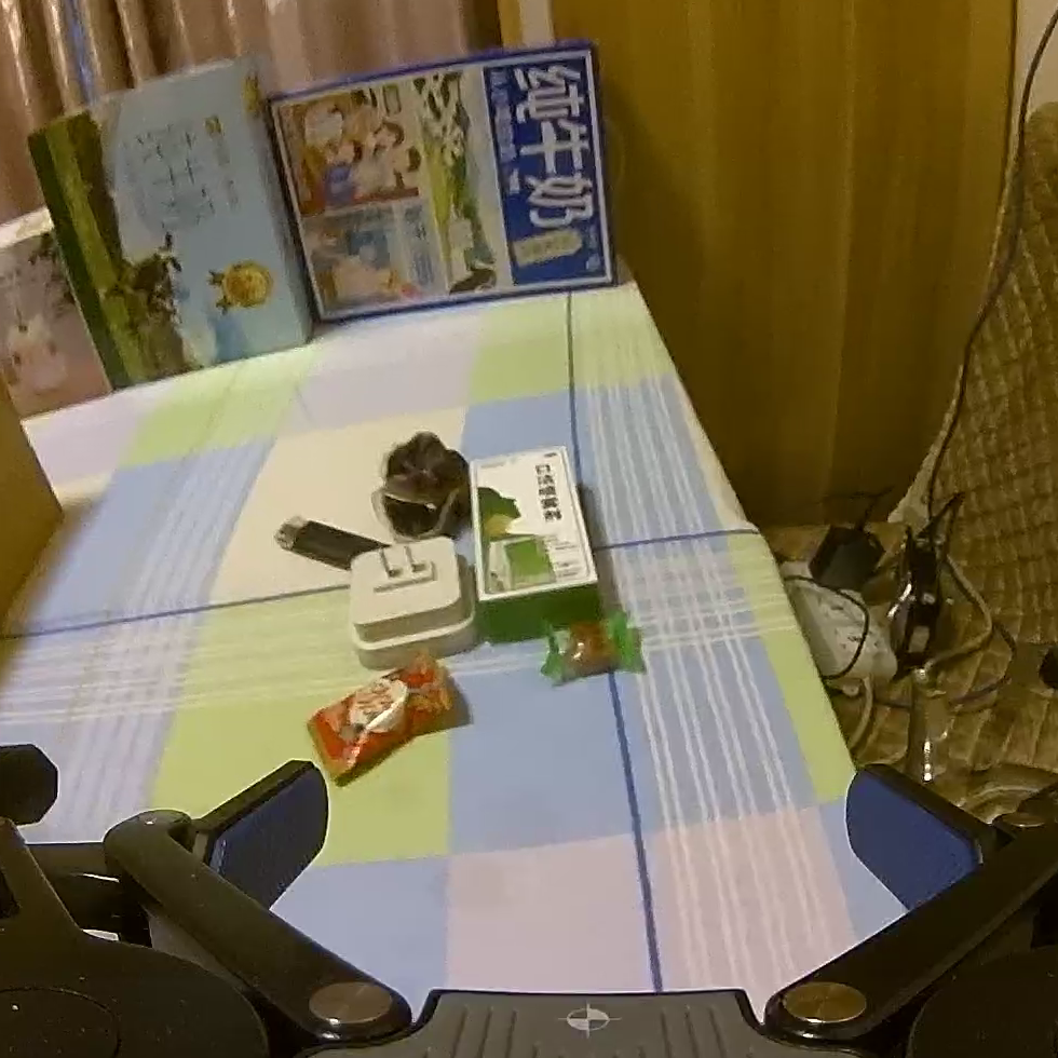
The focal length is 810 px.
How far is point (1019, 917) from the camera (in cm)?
6.8
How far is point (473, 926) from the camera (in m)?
0.280
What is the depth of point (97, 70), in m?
1.096
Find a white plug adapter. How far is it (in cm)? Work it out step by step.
Pixel: (411, 596)
Edge pixels: (350, 614), (473, 590)
Apparent size = √((473 - 350)² + (614 - 590)²) = 125 px
True size ≈ 6.1 cm
Depth = focal length · true size / apparent size = 810 · 6.1 / 125 = 39.5 cm
